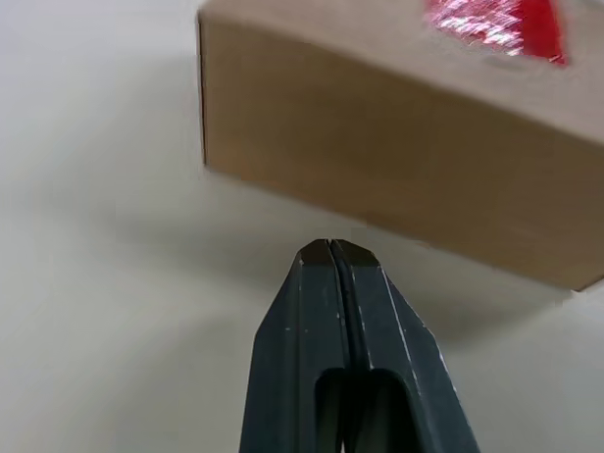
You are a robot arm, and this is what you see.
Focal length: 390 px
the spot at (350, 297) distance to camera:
0.066 m.
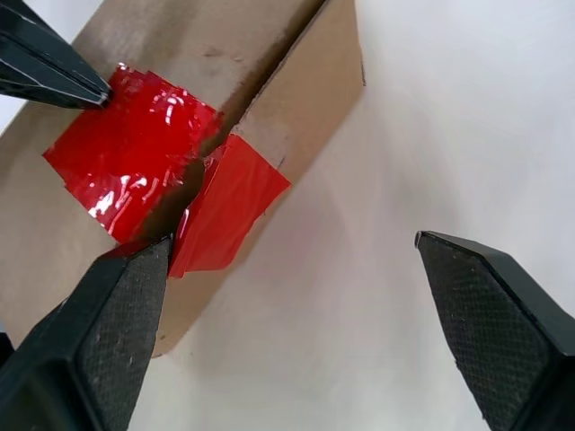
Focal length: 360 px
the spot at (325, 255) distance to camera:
0.144 m.
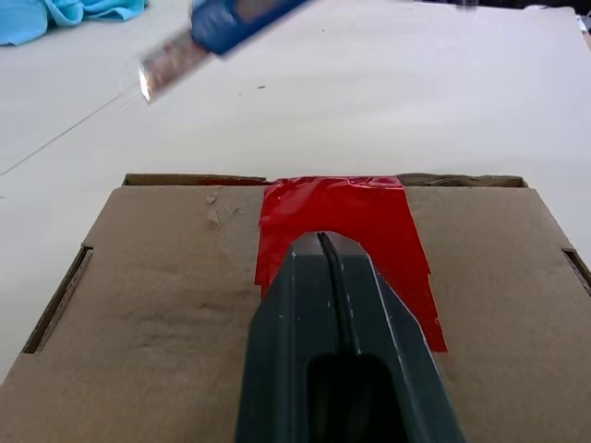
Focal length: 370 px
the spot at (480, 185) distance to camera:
0.130 m.
